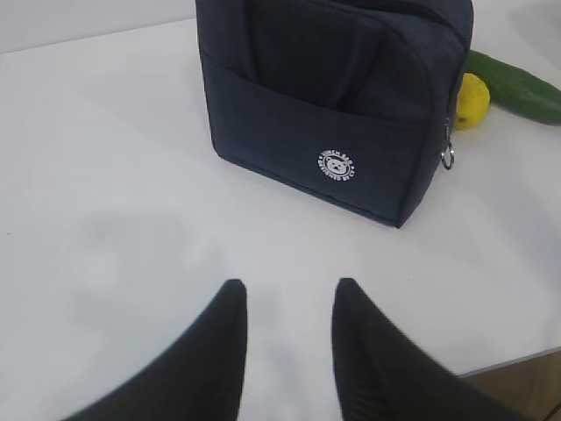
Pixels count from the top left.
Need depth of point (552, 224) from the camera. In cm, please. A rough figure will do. 41
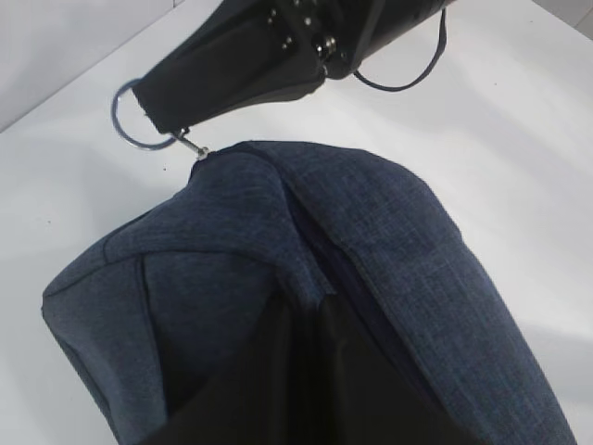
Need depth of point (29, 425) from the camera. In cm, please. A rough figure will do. 30
